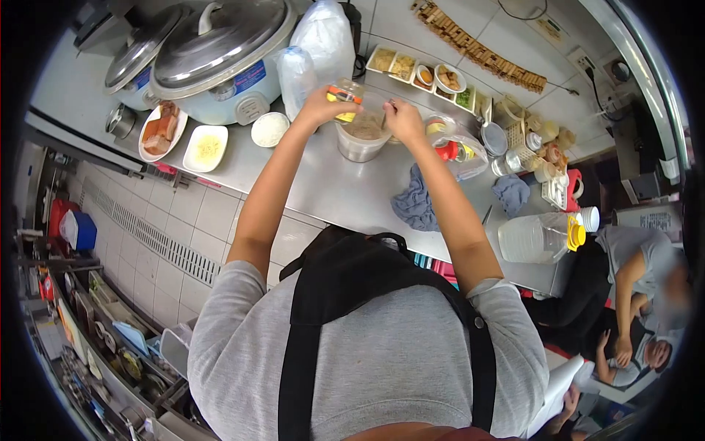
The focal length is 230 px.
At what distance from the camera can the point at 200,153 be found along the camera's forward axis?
0.548 meters

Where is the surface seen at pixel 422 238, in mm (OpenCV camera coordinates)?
(184, 49, 620)

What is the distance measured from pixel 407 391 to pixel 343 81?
17.71 inches

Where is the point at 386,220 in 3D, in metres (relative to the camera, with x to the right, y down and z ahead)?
(0.081, -0.001, 0.631)

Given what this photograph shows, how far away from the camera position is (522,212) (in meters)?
0.662

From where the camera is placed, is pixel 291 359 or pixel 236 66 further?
pixel 236 66

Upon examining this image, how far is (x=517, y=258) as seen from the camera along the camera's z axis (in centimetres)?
56.2

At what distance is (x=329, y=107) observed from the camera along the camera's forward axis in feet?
1.140

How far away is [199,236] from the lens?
126.5cm

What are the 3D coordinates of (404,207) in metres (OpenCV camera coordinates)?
(0.129, -0.036, 0.609)

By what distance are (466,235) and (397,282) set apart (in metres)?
0.152

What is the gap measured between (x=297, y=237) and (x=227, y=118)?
0.924 m

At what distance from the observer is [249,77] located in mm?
405

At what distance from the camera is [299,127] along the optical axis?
0.335m

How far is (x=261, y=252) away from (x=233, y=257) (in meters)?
0.048

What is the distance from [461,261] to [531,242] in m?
0.357

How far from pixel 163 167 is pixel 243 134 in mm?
687

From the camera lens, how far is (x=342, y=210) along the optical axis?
67.9 centimetres

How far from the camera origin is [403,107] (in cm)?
39.0
